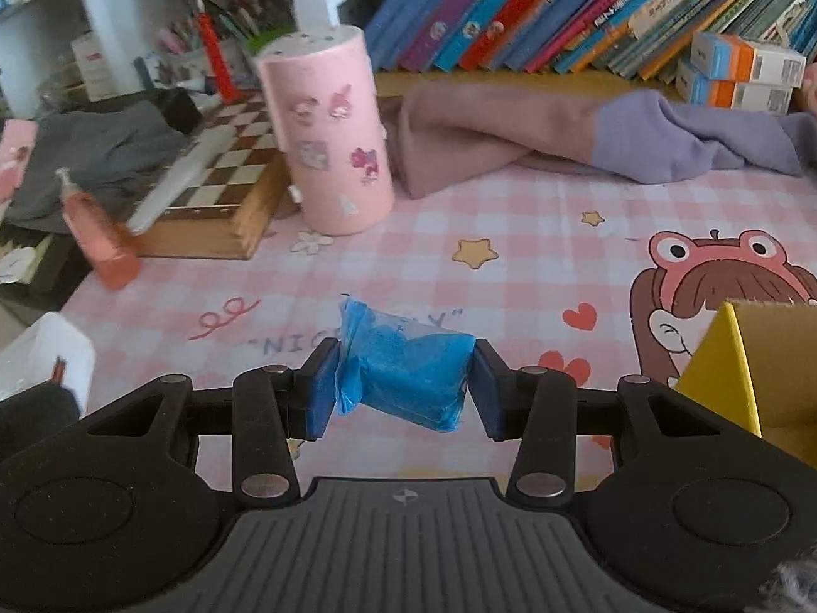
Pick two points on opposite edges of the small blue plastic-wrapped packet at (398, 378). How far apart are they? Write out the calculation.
Physical size ~ 2.9 cm
Endpoints: (392, 415), (409, 319)
Size in pixels = sqrt((409 - 392)**2 + (415 - 319)**2) = 97 px
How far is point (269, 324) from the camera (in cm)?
33.3
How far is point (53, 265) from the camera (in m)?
0.407
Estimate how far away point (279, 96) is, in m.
0.321
